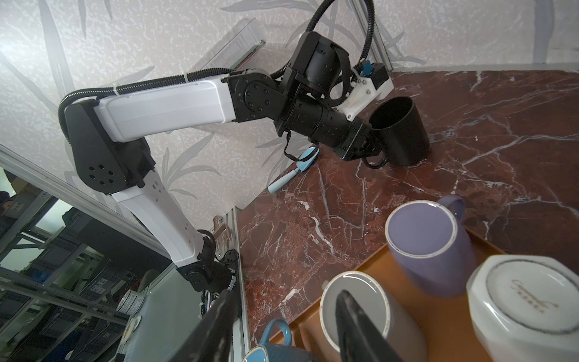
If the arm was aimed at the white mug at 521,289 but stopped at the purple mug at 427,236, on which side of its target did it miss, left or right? Left.
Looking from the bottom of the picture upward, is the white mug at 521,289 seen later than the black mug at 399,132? No.
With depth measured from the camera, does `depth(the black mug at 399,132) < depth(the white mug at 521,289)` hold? No.
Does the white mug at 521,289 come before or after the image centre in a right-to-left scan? Before.
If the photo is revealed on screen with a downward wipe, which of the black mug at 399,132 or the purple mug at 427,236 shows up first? The black mug.
